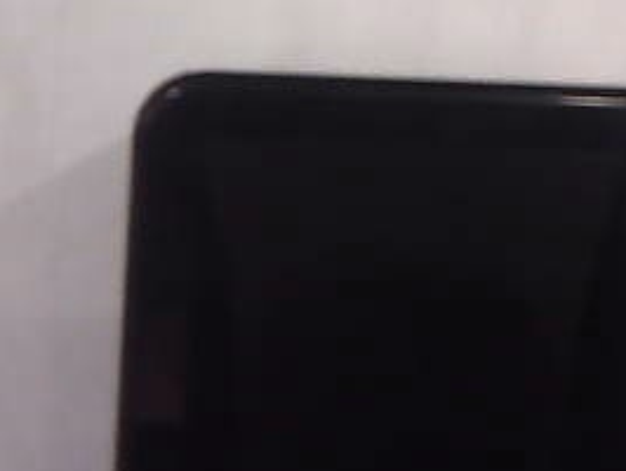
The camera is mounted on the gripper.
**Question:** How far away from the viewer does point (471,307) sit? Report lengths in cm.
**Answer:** 9.9 cm

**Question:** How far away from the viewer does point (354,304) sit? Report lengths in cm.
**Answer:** 10.0 cm

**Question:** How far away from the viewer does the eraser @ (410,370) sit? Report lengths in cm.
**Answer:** 10.1 cm

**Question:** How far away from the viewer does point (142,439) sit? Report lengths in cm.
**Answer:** 10.1 cm

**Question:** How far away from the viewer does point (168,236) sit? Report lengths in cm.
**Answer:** 9.9 cm

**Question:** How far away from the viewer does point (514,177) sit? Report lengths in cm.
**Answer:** 9.7 cm

